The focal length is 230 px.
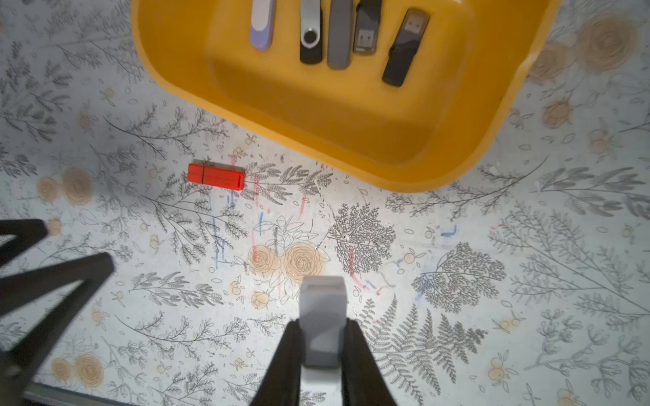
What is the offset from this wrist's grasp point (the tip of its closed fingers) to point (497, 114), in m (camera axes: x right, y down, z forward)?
(0.097, -0.096, 0.031)

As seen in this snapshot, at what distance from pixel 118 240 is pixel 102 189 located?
0.179 ft

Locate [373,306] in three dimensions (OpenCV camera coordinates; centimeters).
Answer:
(4.9, 9.1, 21.3)

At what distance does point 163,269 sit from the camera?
0.244 metres

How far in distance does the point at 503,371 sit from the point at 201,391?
302 millimetres

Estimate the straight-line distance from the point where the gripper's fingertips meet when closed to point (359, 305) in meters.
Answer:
0.131

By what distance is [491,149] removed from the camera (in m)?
0.188

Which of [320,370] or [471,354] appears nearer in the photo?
[320,370]

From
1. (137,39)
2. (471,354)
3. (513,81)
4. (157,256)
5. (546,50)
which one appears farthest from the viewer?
(157,256)

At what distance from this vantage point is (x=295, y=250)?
22.0 cm

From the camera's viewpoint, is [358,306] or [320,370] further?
[358,306]

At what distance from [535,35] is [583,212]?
14.5cm

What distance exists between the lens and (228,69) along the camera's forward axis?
0.211m

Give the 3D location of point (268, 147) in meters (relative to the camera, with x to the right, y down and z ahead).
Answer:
(-0.051, -0.049, 0.216)

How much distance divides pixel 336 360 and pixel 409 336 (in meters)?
0.160

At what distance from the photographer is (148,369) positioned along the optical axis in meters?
0.257

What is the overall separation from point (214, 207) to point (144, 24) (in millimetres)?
141

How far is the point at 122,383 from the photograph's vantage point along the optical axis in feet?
0.867

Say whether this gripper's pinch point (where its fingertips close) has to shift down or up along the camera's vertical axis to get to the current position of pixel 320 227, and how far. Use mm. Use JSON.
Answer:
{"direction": "up", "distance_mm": 29}

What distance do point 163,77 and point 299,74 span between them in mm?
104

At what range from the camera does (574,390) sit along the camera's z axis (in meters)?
0.194

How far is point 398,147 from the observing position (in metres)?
0.195

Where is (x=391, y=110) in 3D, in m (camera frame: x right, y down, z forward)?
(0.059, -0.074, 0.194)

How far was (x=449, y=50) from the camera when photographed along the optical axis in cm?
18.4

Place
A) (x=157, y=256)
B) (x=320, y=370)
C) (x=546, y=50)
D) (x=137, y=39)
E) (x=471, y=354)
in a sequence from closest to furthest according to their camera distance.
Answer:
(x=320, y=370) < (x=137, y=39) < (x=546, y=50) < (x=471, y=354) < (x=157, y=256)

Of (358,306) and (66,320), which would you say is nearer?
(66,320)

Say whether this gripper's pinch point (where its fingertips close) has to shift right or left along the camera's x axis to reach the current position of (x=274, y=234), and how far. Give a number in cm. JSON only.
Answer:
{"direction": "left", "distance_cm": 4.7}
